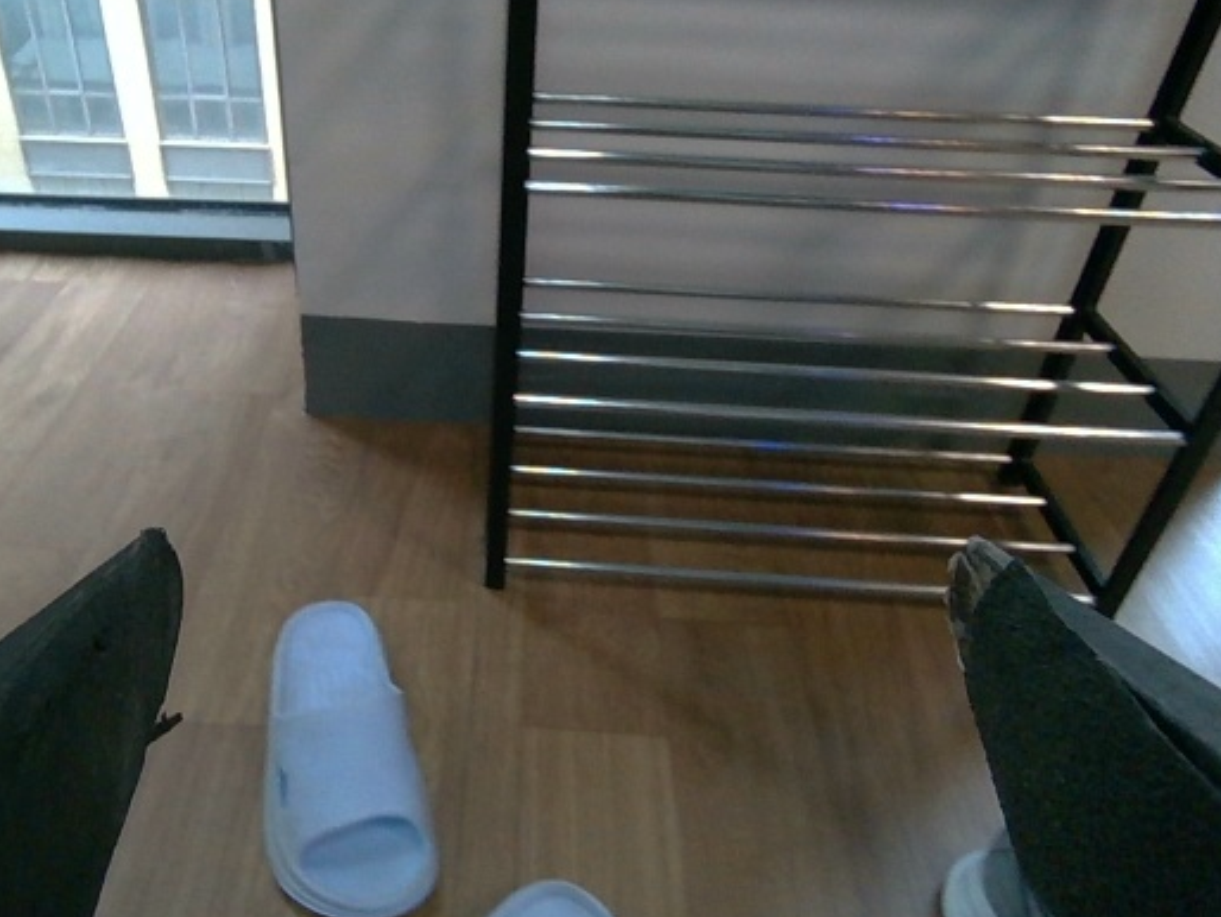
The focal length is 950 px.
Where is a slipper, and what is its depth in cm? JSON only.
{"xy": [343, 804], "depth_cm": 58.1}
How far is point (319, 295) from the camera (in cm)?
86.4
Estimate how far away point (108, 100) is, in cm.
145.3
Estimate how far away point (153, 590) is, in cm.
9.1
